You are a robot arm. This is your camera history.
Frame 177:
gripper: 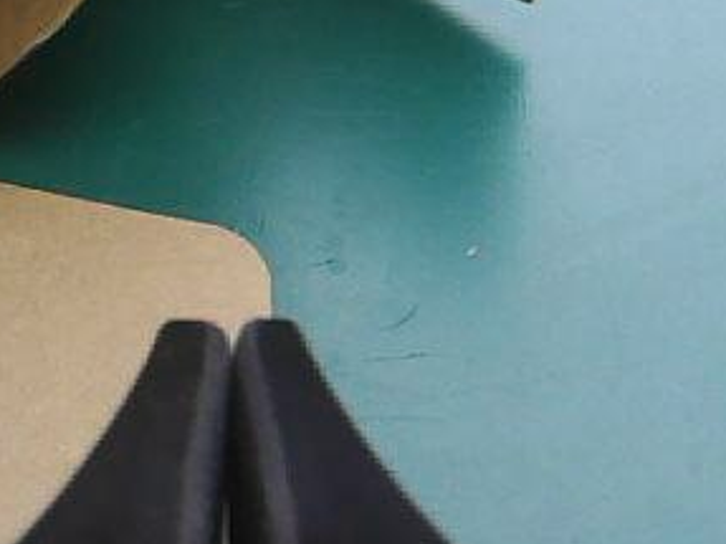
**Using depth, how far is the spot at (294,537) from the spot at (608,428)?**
203 mm.

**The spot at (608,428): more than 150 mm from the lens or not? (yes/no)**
Yes.

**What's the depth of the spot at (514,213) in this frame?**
309 mm.

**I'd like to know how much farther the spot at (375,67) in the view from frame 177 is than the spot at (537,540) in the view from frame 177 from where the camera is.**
69 mm.

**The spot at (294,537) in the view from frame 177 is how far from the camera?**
85 mm.

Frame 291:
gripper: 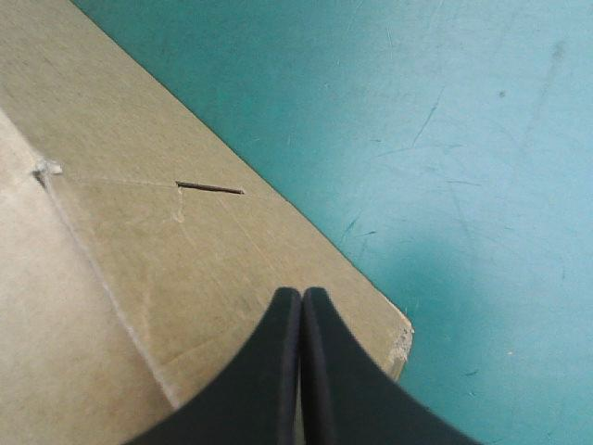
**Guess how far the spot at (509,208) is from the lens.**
252 mm.

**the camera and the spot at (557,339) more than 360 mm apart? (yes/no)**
No.

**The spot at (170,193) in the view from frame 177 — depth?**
310 mm.

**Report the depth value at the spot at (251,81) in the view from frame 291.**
300 mm.

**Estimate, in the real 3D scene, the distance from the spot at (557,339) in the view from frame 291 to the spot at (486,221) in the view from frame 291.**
70 mm.

